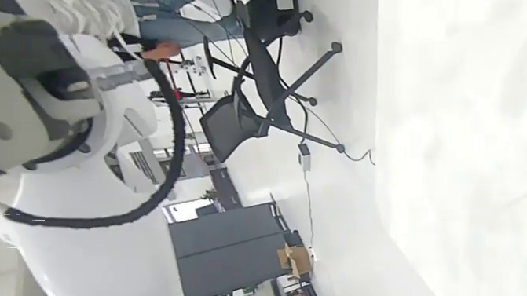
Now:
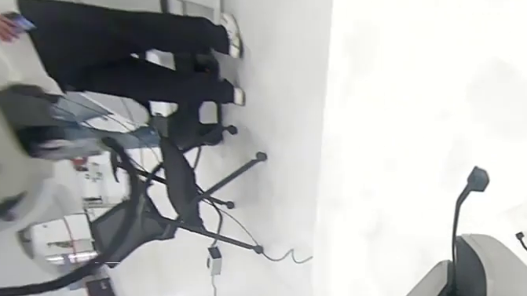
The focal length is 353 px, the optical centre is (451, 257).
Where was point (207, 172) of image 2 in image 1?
[289, 66]
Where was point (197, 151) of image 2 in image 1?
[278, 42]
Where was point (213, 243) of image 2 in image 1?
[301, 141]
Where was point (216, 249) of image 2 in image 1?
[305, 146]
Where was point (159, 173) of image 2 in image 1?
[248, 68]
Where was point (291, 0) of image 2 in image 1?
out of view
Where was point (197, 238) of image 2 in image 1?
[287, 135]
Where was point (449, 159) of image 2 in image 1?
[510, 76]
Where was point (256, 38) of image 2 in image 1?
out of view
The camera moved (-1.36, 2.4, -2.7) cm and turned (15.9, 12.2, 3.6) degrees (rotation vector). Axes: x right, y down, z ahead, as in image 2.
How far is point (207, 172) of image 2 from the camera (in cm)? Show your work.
Same point in image 1: (289, 66)
Lens distortion: small
With the camera's turn undone = (289, 66) rotated by (-15.9, -12.2, -3.6) degrees = (201, 176)
Disparity in x = 201 - 207 = -6 px, too small to triangulate
Estimated depth ≈ 268.5 cm
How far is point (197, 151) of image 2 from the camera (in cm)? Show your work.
Same point in image 1: (278, 42)
Lens distortion: small
With the camera's turn undone = (278, 42) rotated by (-15.9, -12.2, -3.6) degrees = (191, 154)
Disparity in x = 191 - 197 = -6 px, too small to triangulate
Estimated depth ≈ 269.9 cm
